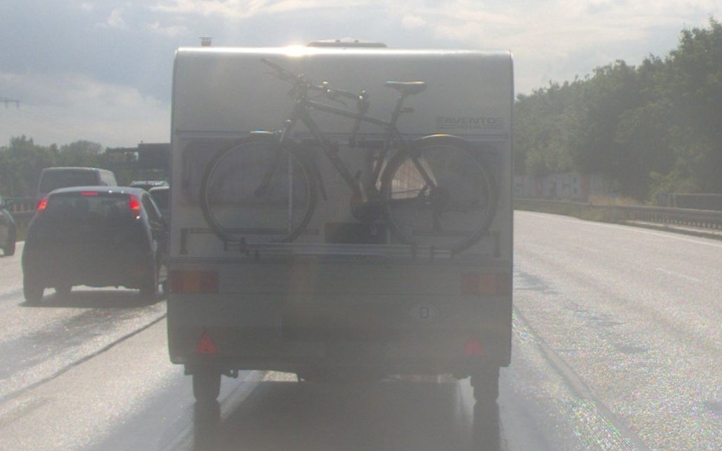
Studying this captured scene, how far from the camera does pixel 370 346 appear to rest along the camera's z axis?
14.5 meters

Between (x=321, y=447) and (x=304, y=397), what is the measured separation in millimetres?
2453

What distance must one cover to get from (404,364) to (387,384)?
473mm

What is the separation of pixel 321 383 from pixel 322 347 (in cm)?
23

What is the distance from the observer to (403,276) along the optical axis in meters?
14.4

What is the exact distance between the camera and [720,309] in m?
29.1

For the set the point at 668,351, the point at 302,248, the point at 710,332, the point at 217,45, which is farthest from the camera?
the point at 710,332

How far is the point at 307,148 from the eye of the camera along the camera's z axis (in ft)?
46.7

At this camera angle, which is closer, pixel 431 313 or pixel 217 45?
pixel 431 313

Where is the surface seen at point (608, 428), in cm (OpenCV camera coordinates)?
(155, 126, 1485)

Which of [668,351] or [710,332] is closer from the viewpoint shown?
[668,351]

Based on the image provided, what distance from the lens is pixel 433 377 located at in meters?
15.0

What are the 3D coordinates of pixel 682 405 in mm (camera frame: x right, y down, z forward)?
(2231, 1244, 16472)

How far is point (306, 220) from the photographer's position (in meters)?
14.4

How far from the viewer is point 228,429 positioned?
14558mm

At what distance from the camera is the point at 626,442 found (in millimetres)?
13977

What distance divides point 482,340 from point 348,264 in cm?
97

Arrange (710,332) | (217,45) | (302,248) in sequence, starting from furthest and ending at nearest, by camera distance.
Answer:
(710,332)
(217,45)
(302,248)

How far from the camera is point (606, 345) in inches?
891

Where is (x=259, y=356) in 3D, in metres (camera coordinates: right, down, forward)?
(-0.62, 0.79, 14.55)

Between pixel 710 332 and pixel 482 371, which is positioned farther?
pixel 710 332

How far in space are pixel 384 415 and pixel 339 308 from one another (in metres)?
0.71

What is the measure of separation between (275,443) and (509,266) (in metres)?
1.78
